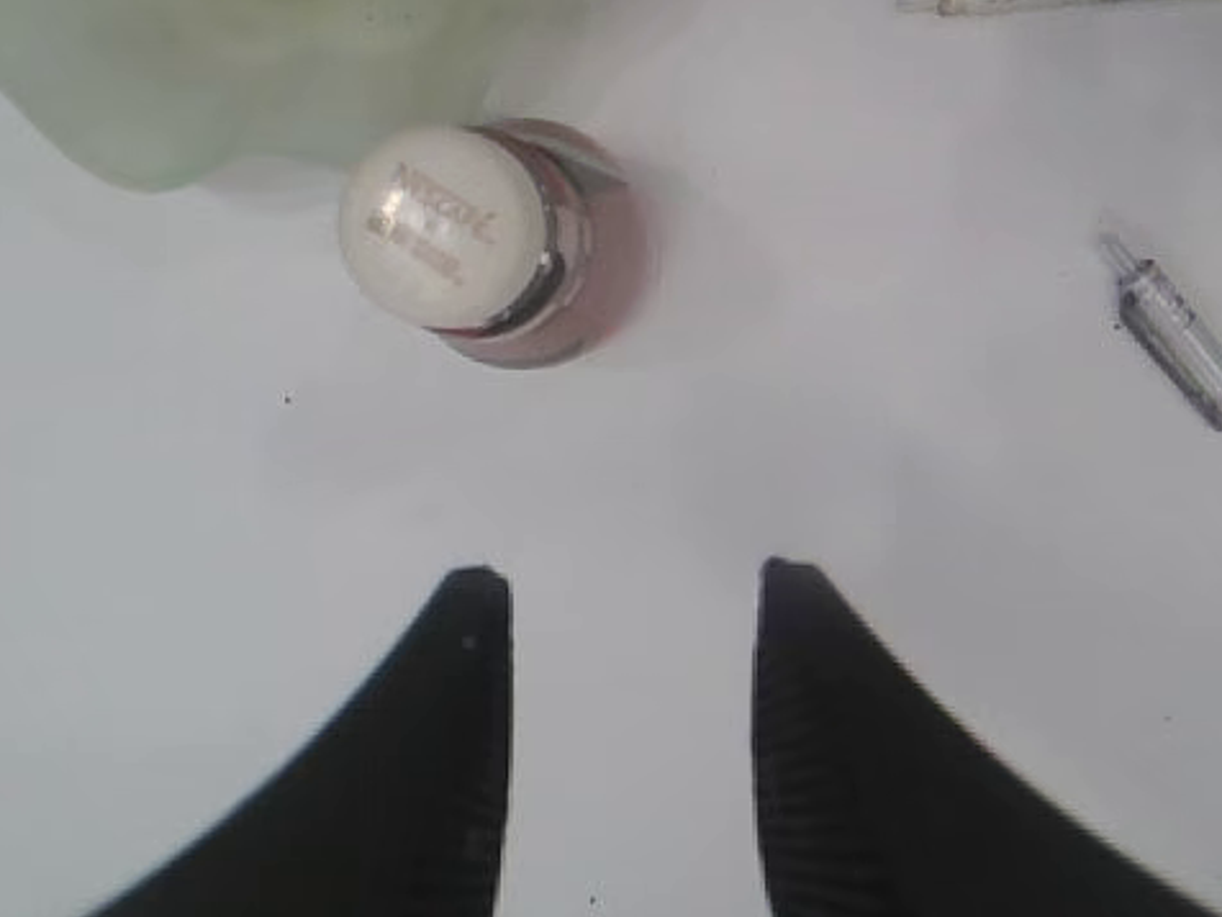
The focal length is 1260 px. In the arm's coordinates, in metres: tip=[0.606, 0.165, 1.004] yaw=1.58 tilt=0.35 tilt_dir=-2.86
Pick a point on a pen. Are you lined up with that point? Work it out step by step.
Pen: at (1156, 314)
Going straight down, the gripper lands at: (698, 415)
Gap right in the picture ≈ 0.121 m
Gap up in the picture ≈ 0.031 m
Picture right, in the arm's axes = (cos(yaw), sin(yaw)) = (cos(1.58), sin(1.58)) = (-0.009, 1.000)
Picture up, in the arm's axes = (-sin(yaw), cos(yaw)) = (-1.000, -0.009)
Move = gap right × picture right + gap up × picture up = 0.121 × (-0.009, 1.000) + 0.031 × (-1.000, -0.009) = (-0.032, 0.121) m
Goal = tip + move = (0.606, 0.165) + (-0.032, 0.121) = (0.574, 0.286) m
Length of the move = √((-0.032)² + 0.121²) = 0.125 m
Lined up (within 0.02 m)? 0.125 ≥ 0.02, so no
